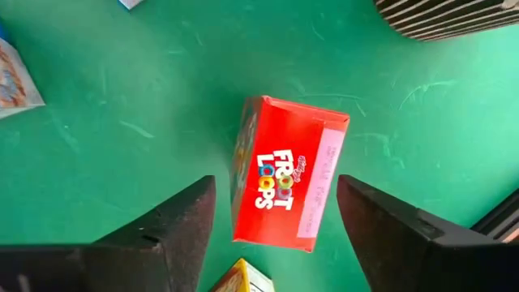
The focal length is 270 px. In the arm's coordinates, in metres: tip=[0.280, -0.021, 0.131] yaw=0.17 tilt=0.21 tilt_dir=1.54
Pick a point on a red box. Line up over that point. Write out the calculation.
Red box: pixel (290, 138)
Where the gripper would land: (279, 182)
Error right in the image ~ 0.005 m
Error up in the image ~ 0.021 m
Image right, in the arm's axes = (cos(yaw), sin(yaw)) = (cos(0.17), sin(0.17)) = (0.986, 0.169)
Image up, in the arm's axes = (-sin(yaw), cos(yaw)) = (-0.169, 0.986)
Move = error right * image right + error up * image up = 0.005 * (0.986, 0.169) + 0.021 * (-0.169, 0.986) = (0.001, 0.022) m
Goal = tip + move = (0.280, -0.021) + (0.001, 0.022) = (0.281, 0.001) m
Length of the move = sqrt(0.001**2 + 0.022**2) = 0.022 m
Already lined up (within 0.02 m)? 0.022 >= 0.02, so no
